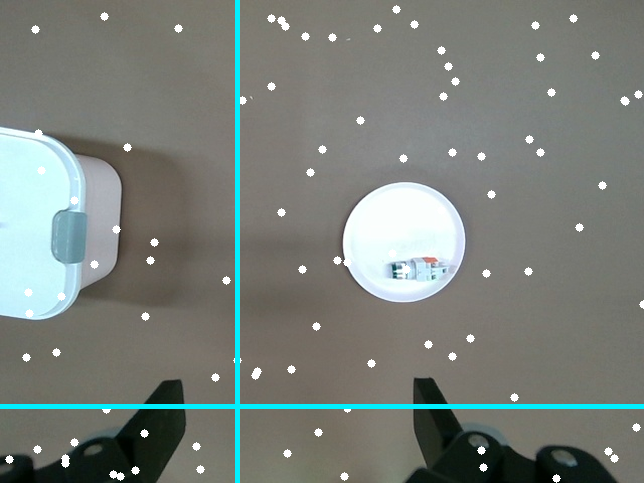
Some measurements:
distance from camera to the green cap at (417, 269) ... 57.9 cm.
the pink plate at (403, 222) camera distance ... 60.2 cm.
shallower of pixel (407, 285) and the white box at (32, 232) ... The white box at (32, 232).
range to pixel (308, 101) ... 58.7 cm.
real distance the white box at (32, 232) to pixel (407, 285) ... 51.6 cm.
